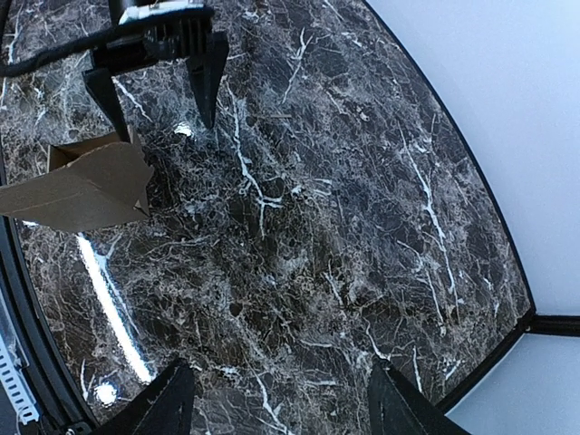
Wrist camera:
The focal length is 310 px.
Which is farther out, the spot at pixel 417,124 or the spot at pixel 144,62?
I think the spot at pixel 417,124.

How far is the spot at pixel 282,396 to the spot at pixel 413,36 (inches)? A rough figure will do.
Estimated: 25 in.

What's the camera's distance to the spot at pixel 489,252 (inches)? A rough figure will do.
Roughly 18 in.

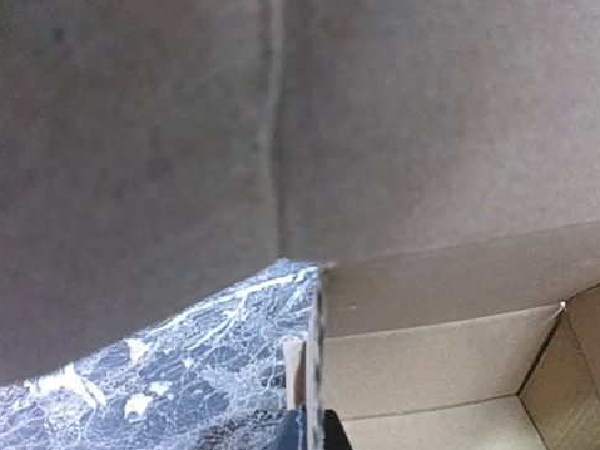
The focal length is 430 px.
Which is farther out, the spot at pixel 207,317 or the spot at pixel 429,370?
I think the spot at pixel 207,317.

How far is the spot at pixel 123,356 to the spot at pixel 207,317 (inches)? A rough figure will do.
Estimated: 2 in.

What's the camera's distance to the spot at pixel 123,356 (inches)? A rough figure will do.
Roughly 8 in.

